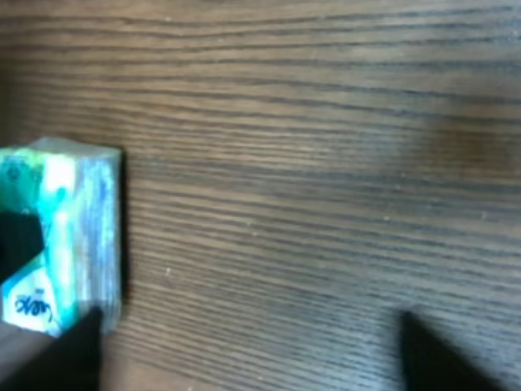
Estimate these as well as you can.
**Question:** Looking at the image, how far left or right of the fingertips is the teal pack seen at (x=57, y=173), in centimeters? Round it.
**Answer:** left by 8

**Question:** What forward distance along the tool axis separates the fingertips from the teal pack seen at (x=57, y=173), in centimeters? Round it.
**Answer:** 8

